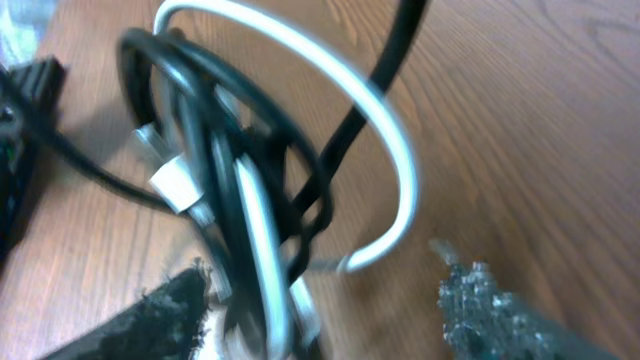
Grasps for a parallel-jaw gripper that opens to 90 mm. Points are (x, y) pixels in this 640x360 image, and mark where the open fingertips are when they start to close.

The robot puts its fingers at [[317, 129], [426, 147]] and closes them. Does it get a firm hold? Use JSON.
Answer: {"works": true}

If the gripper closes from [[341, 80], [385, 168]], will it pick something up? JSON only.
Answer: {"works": true}

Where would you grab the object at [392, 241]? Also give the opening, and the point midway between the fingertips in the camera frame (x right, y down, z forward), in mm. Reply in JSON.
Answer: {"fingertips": [[334, 142], [411, 145]], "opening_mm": 41, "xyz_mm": [30, -18, 175]}

